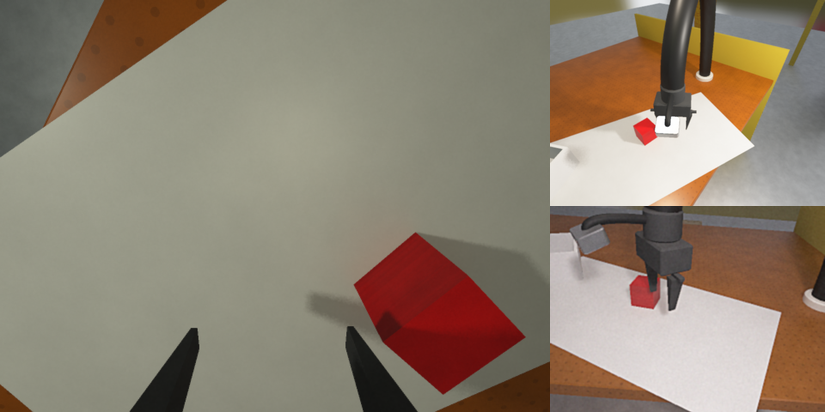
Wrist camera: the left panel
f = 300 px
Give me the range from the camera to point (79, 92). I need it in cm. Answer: 16.9
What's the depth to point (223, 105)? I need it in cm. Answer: 17.3
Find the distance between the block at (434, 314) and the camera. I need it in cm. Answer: 15.6
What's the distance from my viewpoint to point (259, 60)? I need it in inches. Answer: 6.6
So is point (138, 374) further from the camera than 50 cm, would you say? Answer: No
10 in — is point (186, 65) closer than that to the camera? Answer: Yes
